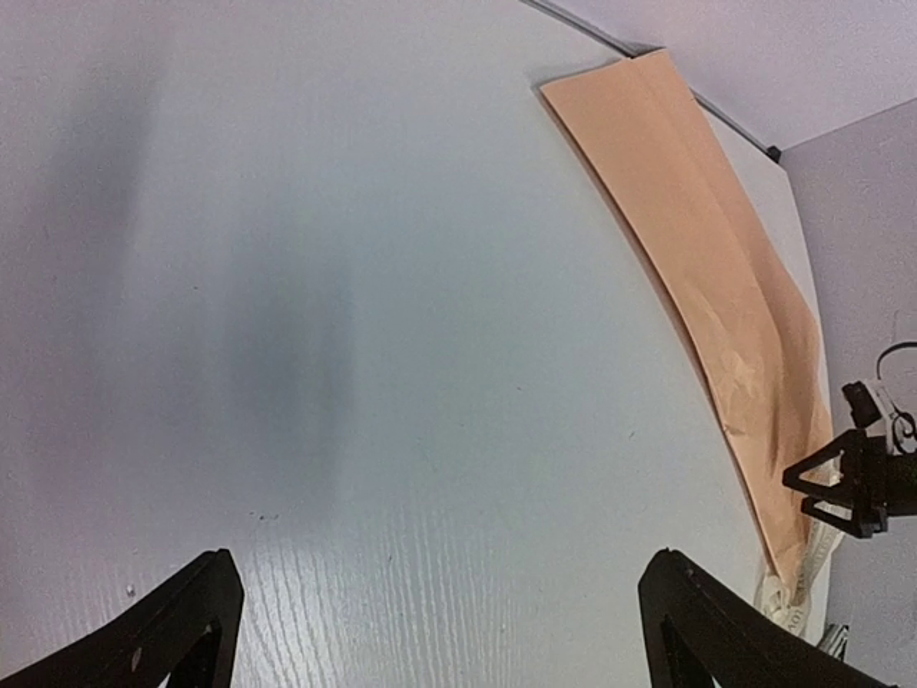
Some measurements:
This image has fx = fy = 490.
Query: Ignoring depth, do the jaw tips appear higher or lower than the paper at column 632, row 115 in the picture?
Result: In the picture, the jaw tips appear lower than the paper at column 632, row 115.
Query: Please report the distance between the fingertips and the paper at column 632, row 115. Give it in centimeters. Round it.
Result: Straight-line range from the fingertips to the paper at column 632, row 115: 38 centimeters.
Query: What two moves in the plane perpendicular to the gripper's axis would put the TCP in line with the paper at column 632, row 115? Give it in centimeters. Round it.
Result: In the gripper frame, pointing the fingers straight at the paper at column 632, row 115 calls for a shift of 15 centimeters right and 10 centimeters up.
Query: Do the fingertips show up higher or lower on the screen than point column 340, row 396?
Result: In the photo, the fingertips appear lower than point column 340, row 396.
